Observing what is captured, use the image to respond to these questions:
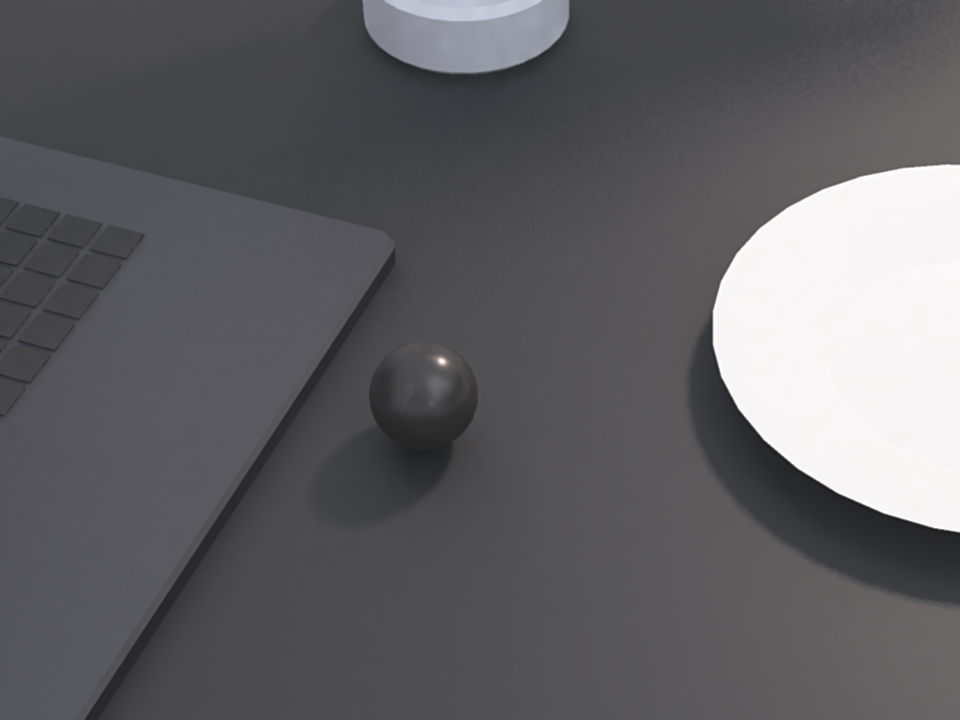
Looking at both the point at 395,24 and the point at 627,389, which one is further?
the point at 395,24

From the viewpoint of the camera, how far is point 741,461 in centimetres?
91.8

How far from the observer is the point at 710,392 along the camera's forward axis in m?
0.945

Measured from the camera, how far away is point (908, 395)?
0.936 metres

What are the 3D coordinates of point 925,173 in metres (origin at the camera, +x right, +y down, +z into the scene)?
(0.179, -0.075, 1.012)

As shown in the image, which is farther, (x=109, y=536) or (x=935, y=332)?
(x=935, y=332)

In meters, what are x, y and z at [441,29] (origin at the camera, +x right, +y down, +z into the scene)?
(-0.016, -0.141, 1.076)

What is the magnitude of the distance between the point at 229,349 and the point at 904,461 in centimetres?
25.4

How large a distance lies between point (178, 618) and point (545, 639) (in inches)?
4.98

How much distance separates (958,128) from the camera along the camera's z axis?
1.061 meters

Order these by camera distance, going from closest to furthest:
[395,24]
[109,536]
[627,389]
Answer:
[109,536]
[627,389]
[395,24]

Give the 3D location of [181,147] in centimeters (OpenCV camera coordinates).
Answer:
(-12.6, -8.9, 106.1)

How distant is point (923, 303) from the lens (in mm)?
974

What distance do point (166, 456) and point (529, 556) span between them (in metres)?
0.137

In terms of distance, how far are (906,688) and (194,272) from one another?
0.325 metres

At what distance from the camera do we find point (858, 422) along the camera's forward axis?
92.5 centimetres

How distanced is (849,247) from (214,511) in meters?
0.277

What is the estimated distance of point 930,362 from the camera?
94.9cm

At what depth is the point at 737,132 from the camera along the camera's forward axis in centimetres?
106.2

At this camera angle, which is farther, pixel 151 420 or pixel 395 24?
pixel 395 24

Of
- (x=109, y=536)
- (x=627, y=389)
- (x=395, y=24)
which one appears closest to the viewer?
(x=109, y=536)

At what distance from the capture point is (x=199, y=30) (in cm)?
112.3

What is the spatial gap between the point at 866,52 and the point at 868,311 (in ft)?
0.577
